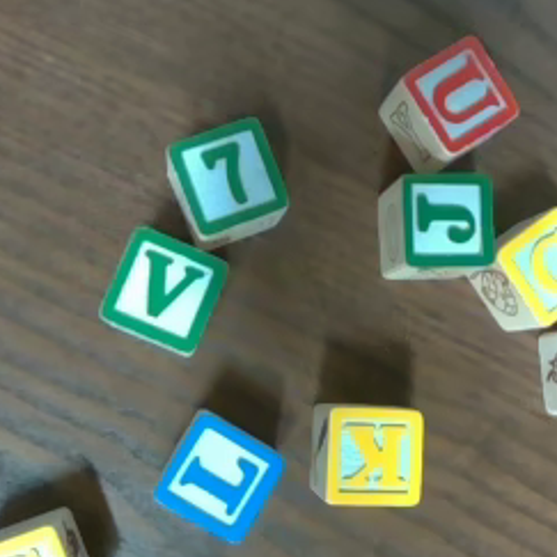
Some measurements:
Reading this image like a line of English text, which would you reach first, the green-framed cube at pixel (166, 289) or the block at pixel (450, 106)?
the green-framed cube

Which way, rightward or leftward in the camera's view, must the block at pixel (450, 106) be slid to knock into the green-framed cube at pixel (166, 289)?
leftward

